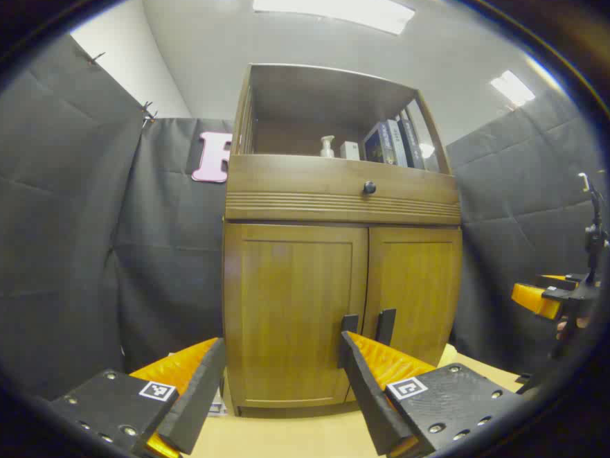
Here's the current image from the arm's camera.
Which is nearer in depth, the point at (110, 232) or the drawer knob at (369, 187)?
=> The drawer knob at (369, 187)
